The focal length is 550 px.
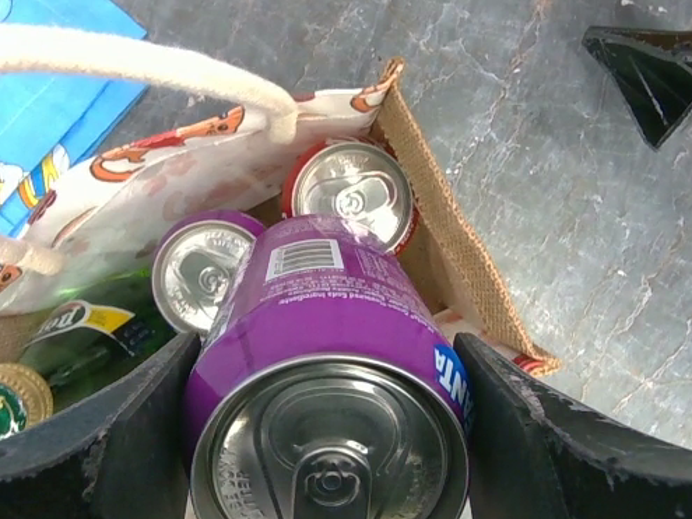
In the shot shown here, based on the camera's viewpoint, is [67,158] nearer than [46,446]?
No

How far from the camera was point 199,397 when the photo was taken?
4.17 inches

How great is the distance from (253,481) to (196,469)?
0.037ft

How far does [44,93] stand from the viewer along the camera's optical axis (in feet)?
1.104

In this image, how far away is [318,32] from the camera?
35.1 centimetres

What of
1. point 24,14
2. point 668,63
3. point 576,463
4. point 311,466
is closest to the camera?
point 576,463

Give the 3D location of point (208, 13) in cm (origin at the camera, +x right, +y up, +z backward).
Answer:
(-8.7, 15.7, -34.6)

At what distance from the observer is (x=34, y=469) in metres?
0.061

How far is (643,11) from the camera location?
1.181 feet

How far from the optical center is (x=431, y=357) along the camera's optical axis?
0.106m

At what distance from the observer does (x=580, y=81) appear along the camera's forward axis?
0.360m

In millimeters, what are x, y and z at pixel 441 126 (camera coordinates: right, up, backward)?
(62, 86, -357)

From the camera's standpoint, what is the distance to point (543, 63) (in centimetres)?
35.9

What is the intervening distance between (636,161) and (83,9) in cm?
37.1

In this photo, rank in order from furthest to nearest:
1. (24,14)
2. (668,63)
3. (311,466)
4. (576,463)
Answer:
(24,14) > (668,63) > (311,466) > (576,463)

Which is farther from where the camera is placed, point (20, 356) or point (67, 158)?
point (67, 158)

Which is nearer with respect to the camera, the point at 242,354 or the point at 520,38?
the point at 242,354

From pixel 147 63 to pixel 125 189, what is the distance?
0.117 meters

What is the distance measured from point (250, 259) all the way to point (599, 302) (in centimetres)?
28.9

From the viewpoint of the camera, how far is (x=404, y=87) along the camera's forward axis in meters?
0.355

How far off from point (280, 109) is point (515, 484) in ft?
0.481

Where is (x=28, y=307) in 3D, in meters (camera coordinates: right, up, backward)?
(-0.141, -0.021, -0.238)

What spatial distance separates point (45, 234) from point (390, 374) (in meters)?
0.173
